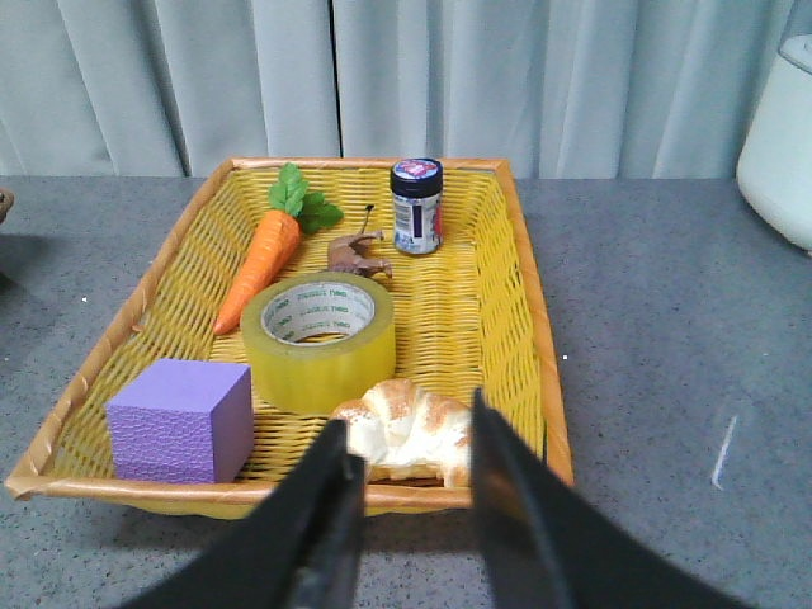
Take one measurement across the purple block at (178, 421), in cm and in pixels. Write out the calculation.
Actual size: about 8.1 cm
Endpoints: (107, 421), (253, 421)
Size in pixels = 253 - 107 = 146 px
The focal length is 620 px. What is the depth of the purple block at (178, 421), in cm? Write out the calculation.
Distance from the camera = focal length * actual size / size in pixels = 620 * 8.1 / 146 = 34.4 cm
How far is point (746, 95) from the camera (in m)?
0.684
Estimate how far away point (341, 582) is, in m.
0.096
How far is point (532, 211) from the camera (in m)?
0.692
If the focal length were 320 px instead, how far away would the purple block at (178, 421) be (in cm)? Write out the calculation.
Distance from the camera = focal length * actual size / size in pixels = 320 * 8.1 / 146 = 17.8 cm
